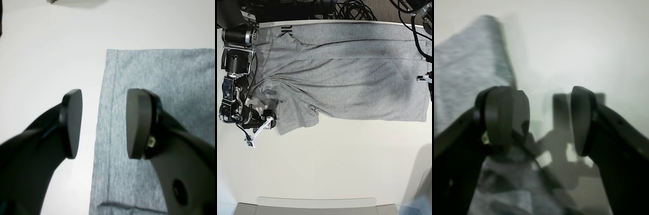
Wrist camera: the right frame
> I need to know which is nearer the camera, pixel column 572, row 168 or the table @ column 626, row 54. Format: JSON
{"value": "table @ column 626, row 54"}
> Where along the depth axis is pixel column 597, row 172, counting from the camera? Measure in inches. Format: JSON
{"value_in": 5.2}
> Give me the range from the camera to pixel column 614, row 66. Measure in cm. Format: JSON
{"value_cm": 11.9}
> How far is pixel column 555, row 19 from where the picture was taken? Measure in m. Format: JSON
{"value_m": 0.124}
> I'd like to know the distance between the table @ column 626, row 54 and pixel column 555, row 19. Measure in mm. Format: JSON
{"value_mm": 59}
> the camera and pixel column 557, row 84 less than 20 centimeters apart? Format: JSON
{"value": true}
